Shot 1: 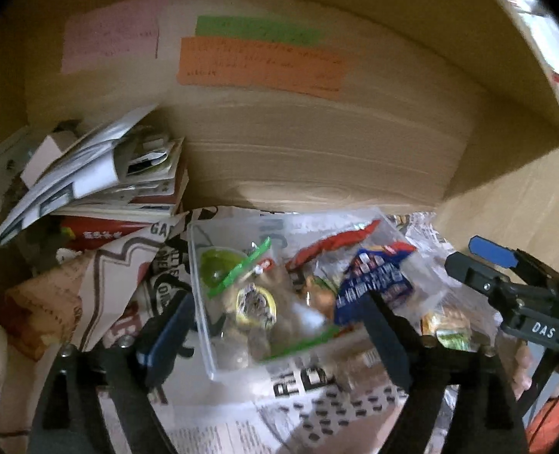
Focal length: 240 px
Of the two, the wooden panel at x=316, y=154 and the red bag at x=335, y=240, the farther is the wooden panel.
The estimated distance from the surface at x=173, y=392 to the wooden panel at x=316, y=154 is 340 millimetres.
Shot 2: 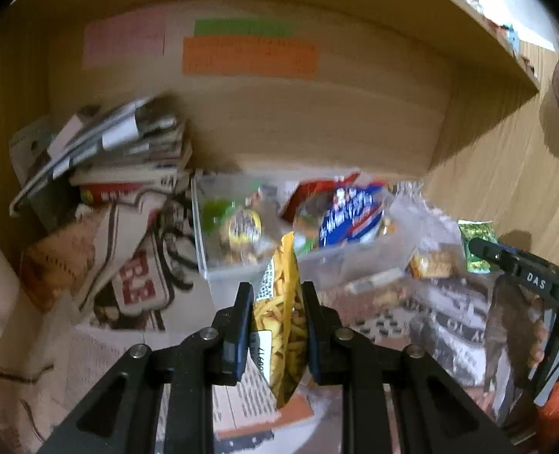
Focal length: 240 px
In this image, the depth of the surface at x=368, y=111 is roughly 368 millimetres.
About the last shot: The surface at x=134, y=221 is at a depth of 238 millimetres.
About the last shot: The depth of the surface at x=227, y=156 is 375 millimetres.
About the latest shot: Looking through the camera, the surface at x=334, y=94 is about 342 millimetres away.
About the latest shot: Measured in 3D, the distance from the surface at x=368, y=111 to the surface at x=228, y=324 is 418 millimetres.
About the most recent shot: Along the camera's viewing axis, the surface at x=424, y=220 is 408 millimetres out.
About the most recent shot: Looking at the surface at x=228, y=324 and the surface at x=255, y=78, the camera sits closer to the surface at x=228, y=324.
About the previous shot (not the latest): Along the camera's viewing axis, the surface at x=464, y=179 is 370 millimetres out.
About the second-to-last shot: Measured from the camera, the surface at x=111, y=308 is 190 millimetres away.
